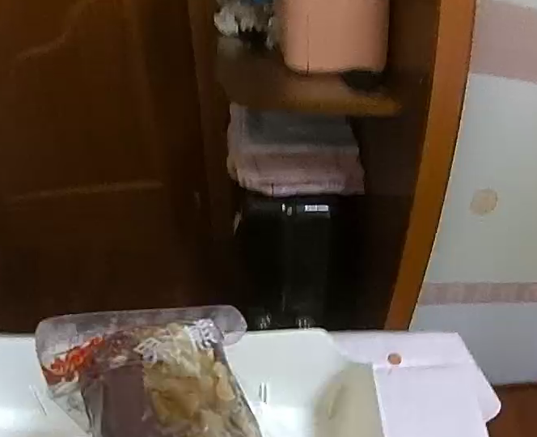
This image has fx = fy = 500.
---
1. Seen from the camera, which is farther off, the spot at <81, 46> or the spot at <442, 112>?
the spot at <81, 46>
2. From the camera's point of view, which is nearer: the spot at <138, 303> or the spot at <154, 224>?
The spot at <138, 303> is closer to the camera.
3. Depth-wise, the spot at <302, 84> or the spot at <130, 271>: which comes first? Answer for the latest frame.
The spot at <302, 84> is nearer the lens.
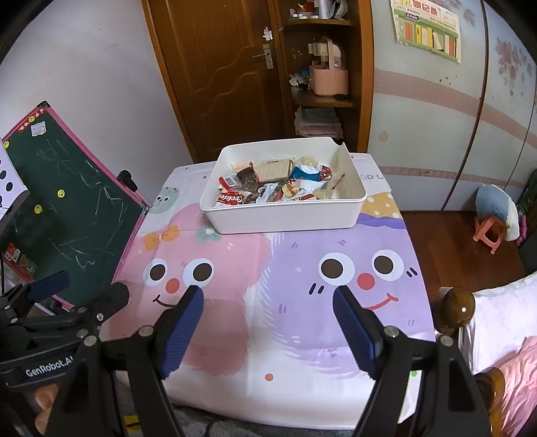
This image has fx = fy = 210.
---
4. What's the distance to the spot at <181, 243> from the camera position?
Depth: 0.45m.
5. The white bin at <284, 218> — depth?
Maybe 0.39m.
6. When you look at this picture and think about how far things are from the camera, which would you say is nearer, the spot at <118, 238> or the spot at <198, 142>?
The spot at <118, 238> is closer.
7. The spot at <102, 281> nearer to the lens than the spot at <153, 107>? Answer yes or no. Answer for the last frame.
yes
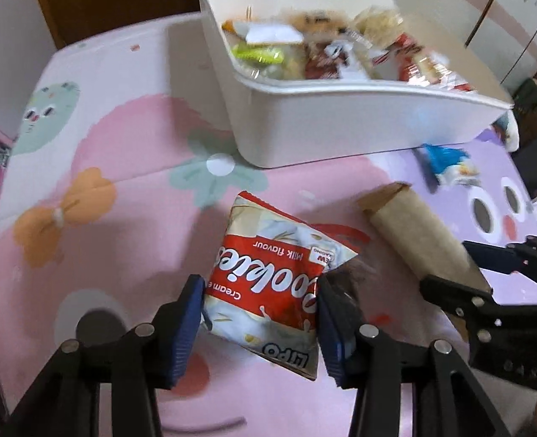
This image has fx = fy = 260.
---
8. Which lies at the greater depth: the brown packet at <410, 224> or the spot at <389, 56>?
The spot at <389, 56> is further away.
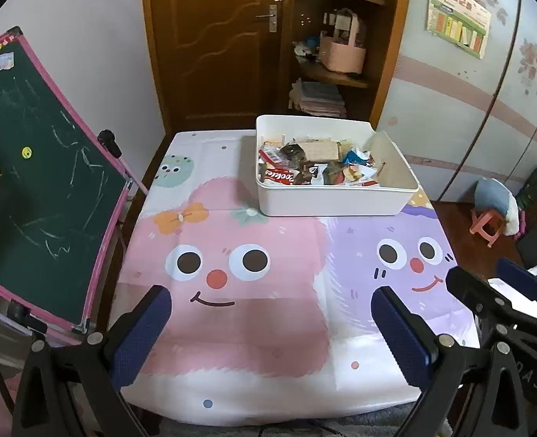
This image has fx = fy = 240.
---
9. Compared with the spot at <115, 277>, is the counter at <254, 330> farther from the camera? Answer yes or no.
no
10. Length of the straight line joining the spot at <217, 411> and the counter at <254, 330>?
0.14m
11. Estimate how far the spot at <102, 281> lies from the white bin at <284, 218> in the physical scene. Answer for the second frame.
Best guess: 0.63m.
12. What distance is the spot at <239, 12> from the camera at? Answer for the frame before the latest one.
The depth is 0.25m.
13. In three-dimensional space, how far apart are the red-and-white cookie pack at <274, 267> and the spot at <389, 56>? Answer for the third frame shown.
Straight line: 0.23m.
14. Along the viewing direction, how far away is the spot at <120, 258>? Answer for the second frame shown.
0.61m or so.
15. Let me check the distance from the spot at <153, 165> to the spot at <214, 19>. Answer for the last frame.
Roughly 1.05m.
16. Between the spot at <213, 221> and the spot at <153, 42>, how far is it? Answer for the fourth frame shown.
It comes to 1.47m.
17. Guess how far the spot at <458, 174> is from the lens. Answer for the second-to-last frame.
Maybe 0.19m.
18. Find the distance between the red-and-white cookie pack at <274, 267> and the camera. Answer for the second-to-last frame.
The depth is 0.11m.
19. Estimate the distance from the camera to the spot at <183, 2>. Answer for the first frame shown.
Roughly 1.18m.
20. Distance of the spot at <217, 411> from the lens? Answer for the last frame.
I'd say 0.24m.
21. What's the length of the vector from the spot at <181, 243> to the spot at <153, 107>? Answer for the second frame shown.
1.27m or so.
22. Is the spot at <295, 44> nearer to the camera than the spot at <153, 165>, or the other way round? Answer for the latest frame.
Should be the spot at <295, 44>.
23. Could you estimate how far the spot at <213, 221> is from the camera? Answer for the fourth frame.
Maybe 0.44m.
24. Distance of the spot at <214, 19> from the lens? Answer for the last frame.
About 1.04m from the camera.
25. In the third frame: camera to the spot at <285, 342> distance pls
About 0.10m from the camera.
